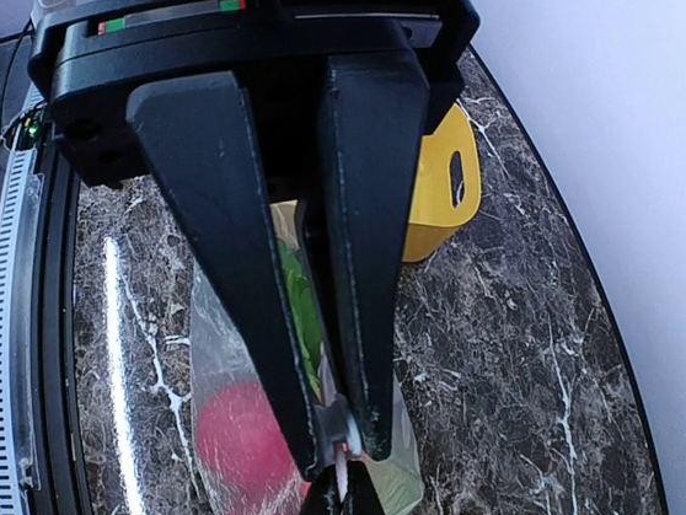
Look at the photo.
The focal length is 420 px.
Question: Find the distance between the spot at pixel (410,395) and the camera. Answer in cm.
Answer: 44.3

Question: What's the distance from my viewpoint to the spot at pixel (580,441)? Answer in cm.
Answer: 44.7

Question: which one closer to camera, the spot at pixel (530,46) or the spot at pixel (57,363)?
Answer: spot at pixel (57,363)

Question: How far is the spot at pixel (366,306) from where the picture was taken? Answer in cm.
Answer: 7.5

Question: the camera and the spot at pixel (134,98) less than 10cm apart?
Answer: yes

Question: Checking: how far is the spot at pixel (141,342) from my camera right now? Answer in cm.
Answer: 41.3

